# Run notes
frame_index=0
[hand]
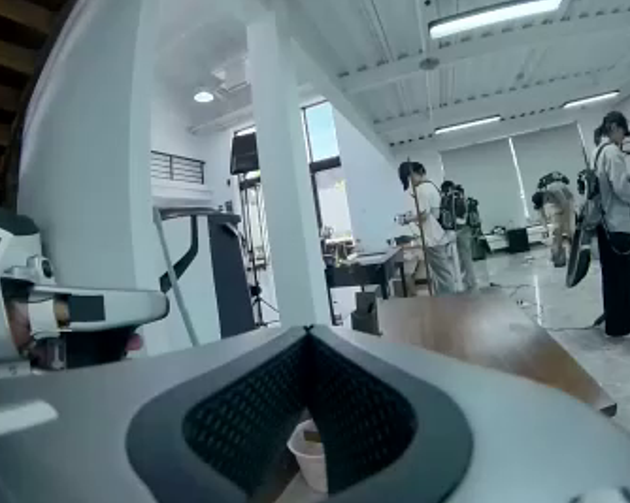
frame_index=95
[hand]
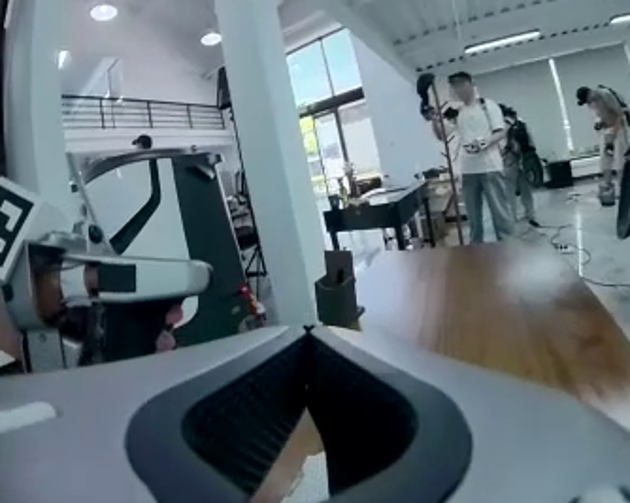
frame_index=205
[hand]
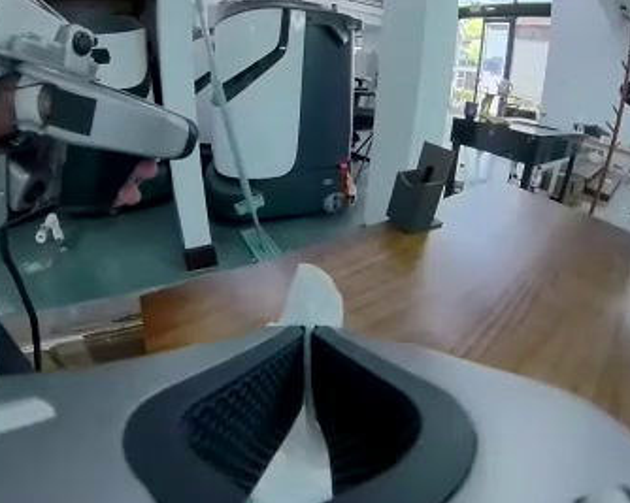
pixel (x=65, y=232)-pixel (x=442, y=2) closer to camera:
Pixel (x=442, y=2)
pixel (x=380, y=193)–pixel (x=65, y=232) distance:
1.60 m
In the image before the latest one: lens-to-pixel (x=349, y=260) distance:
0.66 m
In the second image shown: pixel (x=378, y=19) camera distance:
2.68 m
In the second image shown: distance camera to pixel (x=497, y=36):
2.81 m
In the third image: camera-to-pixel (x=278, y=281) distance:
0.41 m
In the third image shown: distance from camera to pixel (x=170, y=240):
1.25 m
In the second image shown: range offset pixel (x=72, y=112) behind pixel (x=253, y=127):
2.97 m
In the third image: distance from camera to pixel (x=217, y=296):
0.38 m
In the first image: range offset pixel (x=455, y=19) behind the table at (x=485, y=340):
0.75 m
